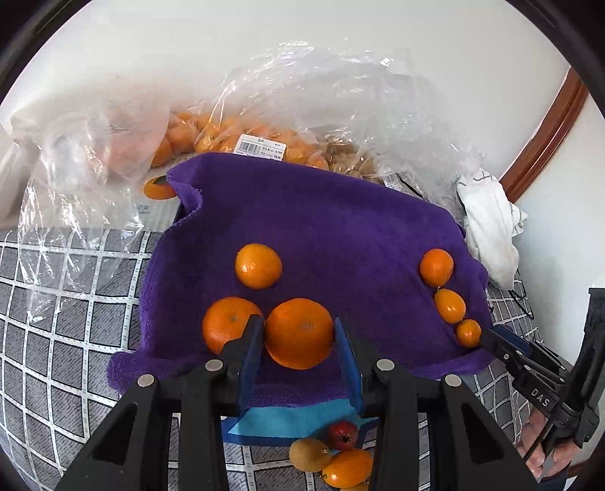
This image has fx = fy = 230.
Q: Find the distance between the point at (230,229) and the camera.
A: Maybe 0.198 m.
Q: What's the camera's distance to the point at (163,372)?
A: About 0.097 m.
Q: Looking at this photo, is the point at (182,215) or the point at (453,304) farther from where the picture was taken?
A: The point at (453,304) is more distant.
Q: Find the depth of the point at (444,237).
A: It's roughly 0.277 m from the lens.
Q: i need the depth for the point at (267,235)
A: 0.206 m from the camera.
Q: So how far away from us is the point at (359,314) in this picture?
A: Roughly 0.191 m from the viewpoint.
